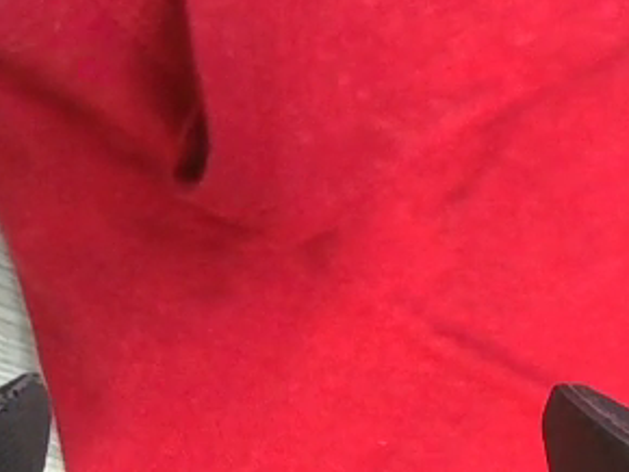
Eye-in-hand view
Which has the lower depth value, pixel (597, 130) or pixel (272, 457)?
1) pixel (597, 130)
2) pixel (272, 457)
2)
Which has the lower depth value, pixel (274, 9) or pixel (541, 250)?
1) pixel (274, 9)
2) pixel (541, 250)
1)
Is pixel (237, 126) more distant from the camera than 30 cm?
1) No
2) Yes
1)
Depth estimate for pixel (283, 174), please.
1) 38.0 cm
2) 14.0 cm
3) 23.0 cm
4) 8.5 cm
3)
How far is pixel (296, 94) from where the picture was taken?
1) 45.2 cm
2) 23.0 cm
2)
